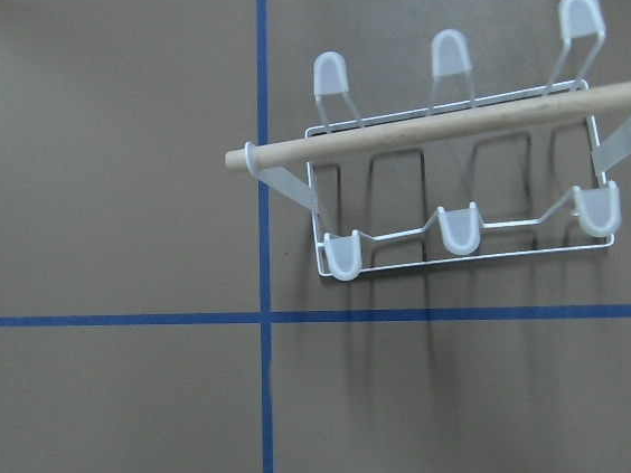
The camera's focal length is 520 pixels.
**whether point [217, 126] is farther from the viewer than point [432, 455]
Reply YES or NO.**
YES.

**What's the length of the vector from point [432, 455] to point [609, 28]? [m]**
0.371 m.

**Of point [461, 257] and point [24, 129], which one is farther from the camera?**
Point [24, 129].

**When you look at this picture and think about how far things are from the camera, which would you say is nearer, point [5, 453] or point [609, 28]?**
Point [609, 28].

